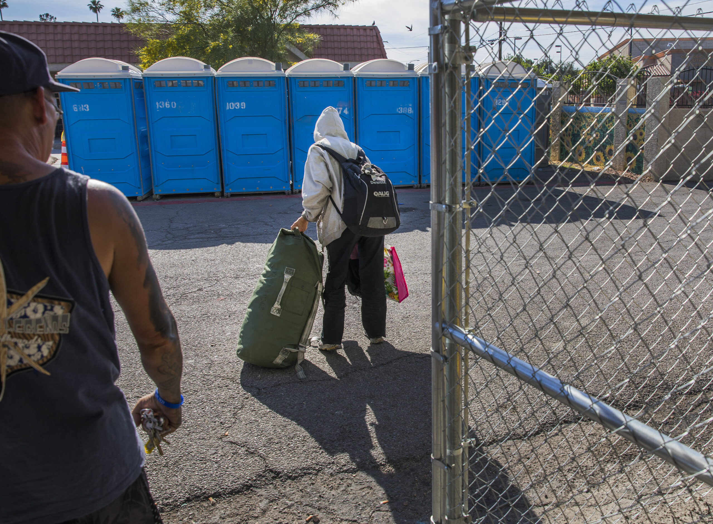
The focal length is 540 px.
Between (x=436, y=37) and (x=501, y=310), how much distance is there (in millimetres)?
3393

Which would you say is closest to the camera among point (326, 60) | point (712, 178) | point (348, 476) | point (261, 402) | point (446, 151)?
point (446, 151)

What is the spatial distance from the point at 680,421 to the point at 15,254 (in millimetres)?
3071

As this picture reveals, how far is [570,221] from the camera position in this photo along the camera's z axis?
25.8 feet

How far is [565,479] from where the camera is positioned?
2.27 m

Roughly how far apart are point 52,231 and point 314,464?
1900 millimetres

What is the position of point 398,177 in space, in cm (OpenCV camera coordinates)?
(84, -170, 1095)

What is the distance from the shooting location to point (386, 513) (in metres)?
2.37

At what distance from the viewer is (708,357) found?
11.8ft

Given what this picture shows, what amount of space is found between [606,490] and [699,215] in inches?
231

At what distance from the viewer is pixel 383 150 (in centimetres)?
1066

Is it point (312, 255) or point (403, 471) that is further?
point (312, 255)

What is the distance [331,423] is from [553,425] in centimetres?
122

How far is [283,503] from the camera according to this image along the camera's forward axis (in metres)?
2.45

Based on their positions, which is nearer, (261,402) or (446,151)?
(446,151)

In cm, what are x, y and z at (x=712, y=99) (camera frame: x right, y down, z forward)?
(628, -286, 956)

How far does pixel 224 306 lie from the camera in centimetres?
491

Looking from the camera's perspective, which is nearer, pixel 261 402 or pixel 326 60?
pixel 261 402

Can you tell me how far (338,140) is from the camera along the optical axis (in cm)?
382

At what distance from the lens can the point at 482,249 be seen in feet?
20.5

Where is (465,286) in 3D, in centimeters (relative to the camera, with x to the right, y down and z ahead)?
(37, 8, 185)

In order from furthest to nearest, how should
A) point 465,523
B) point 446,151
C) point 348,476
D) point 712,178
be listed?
point 712,178
point 348,476
point 465,523
point 446,151

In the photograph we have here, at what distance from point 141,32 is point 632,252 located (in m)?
17.3
